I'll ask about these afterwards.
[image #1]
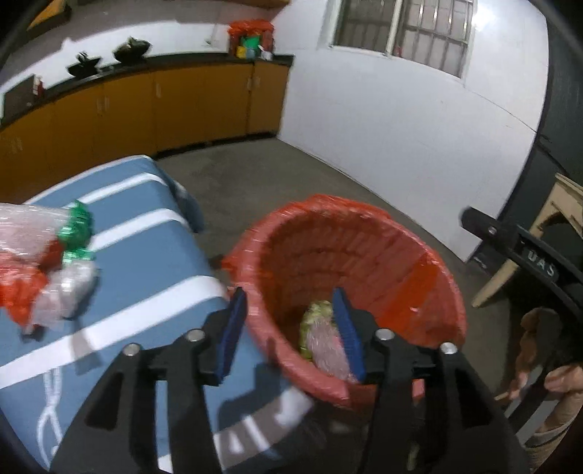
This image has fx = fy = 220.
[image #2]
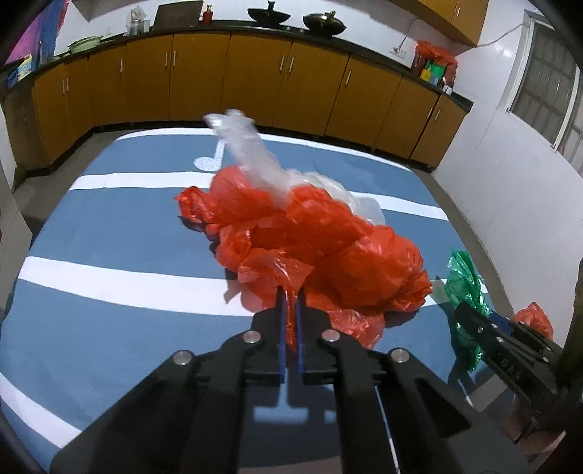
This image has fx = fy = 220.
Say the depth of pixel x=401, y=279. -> 117 millimeters
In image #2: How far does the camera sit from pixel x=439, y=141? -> 1507 millimeters
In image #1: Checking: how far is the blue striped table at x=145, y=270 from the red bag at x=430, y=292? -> 360 millimeters
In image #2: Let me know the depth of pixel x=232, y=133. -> 107 millimeters
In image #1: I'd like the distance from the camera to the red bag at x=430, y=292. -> 274 millimeters
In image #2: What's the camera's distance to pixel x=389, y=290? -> 118 millimeters
